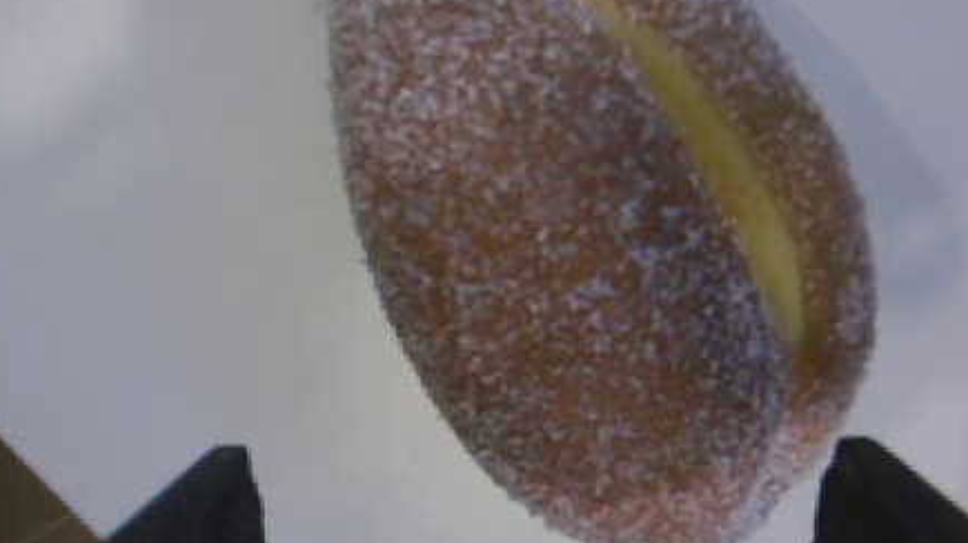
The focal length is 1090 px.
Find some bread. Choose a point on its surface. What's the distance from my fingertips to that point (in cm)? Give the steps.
Where the fingertips would meet: pixel (536, 473), depth ≈ 12.1 cm
Bread: pixel (599, 179), depth ≈ 12.4 cm
Forward = object depth − fingertip depth = 12.4 − 12.1 = 0.3 cm
Right of the fingertips ≈ 0.7 cm
Down from the fingertips ≈ -3.3 cm
Total distance = √(forward² + right² + down²) = √(0.3² + 0.7² + (-3.3)²) = 3.4 cm
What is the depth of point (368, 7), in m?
0.130
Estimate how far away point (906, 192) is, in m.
0.189
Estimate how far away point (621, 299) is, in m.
0.126
